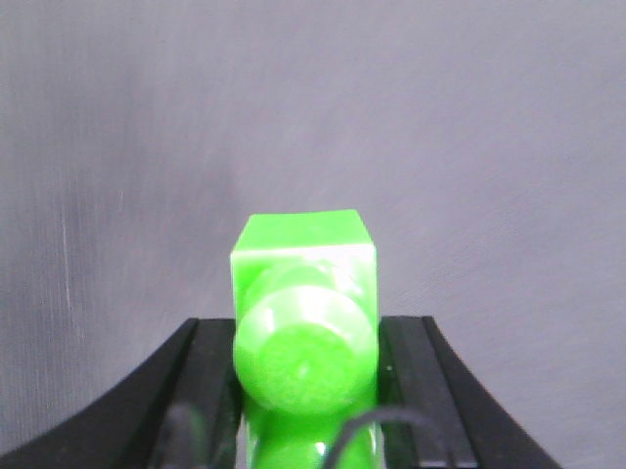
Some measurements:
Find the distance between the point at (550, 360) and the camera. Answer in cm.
30.2 cm.

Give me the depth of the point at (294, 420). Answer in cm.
9.3 cm.

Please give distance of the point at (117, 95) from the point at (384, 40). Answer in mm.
186 mm.

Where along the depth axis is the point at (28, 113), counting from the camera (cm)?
31.2 cm.

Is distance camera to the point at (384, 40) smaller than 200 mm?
No.

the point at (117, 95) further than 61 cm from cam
No.

